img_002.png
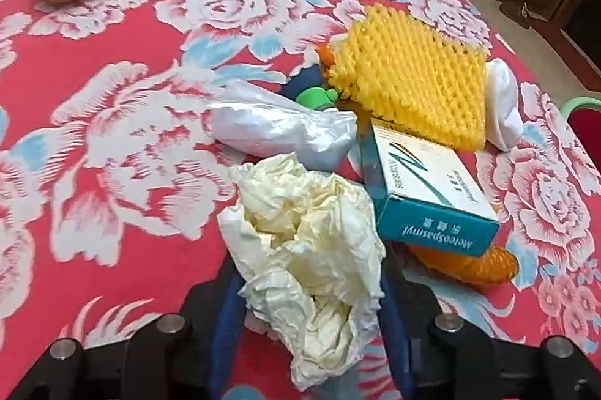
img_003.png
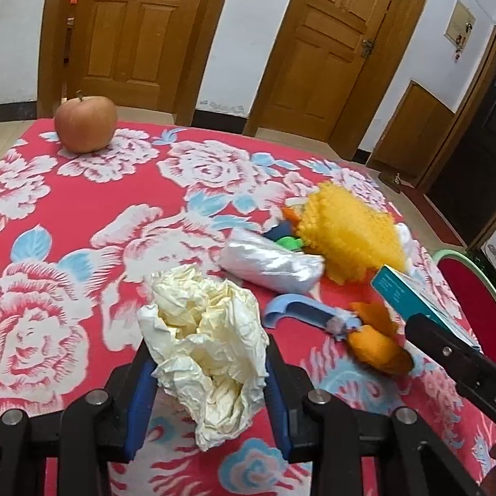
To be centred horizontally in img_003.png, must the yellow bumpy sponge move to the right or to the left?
left
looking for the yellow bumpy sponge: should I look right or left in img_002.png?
right
